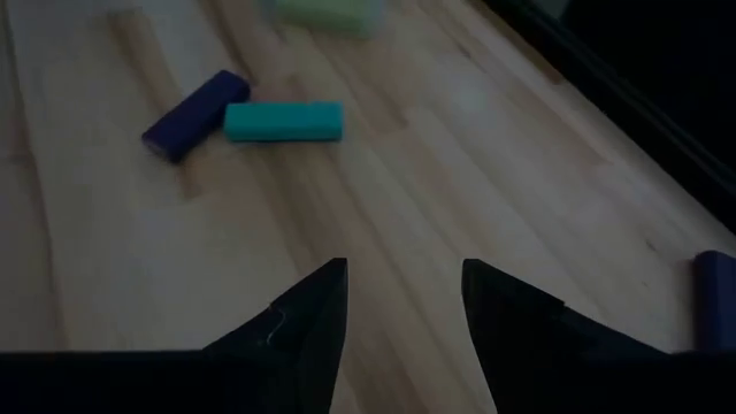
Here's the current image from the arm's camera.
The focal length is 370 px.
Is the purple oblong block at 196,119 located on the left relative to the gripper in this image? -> Yes.
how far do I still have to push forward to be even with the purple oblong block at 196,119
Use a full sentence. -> The fingertips would come level with the purple oblong block at 196,119 after a forward move of 14.8 centimetres.
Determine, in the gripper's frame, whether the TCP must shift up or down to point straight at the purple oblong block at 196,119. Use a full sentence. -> For pointing at the purple oblong block at 196,119, the required vertical shift in the gripper frame is up.
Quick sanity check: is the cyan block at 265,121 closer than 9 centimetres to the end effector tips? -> No.
